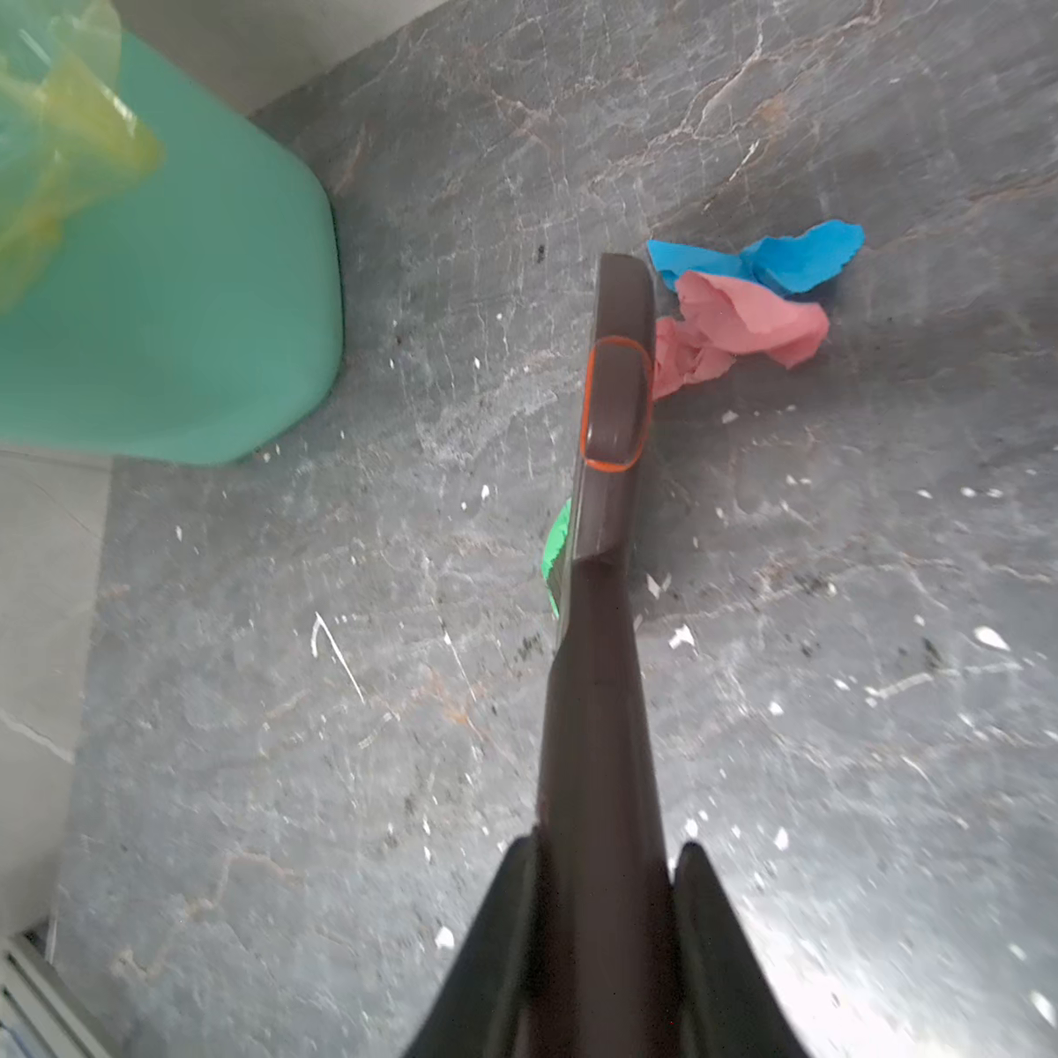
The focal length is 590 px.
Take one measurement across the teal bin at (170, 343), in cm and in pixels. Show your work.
Physical size ≈ 22.6 cm
Edges: (40, 446), (280, 146)
Size in the image = √((280 − 40)² + (446 − 146)²) = 384 px
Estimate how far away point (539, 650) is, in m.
0.291
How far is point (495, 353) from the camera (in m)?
0.325
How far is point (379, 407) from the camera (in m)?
0.371
